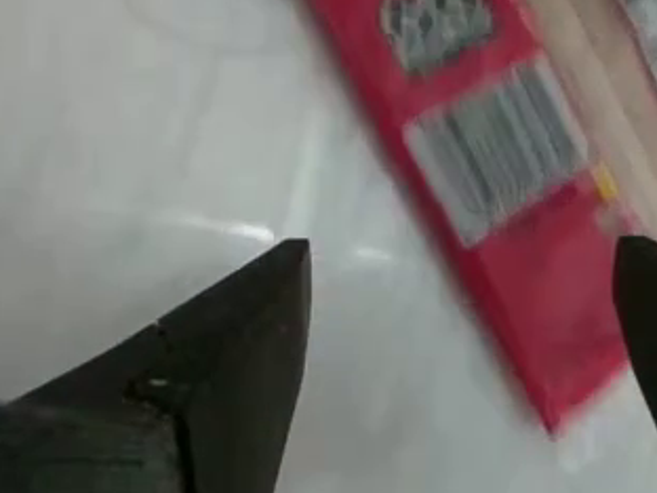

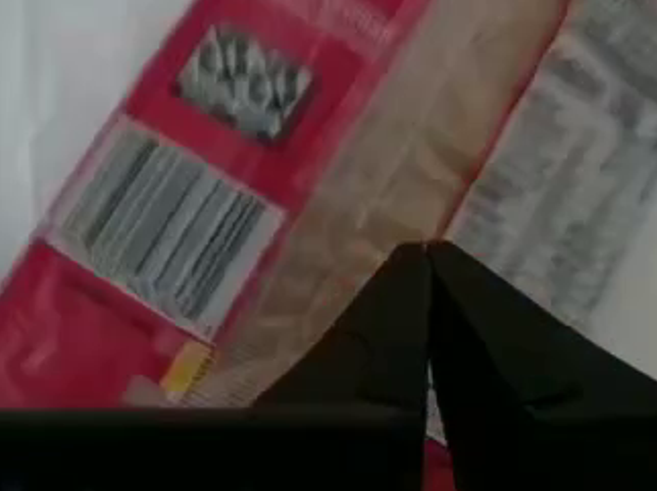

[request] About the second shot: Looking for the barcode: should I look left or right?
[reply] left
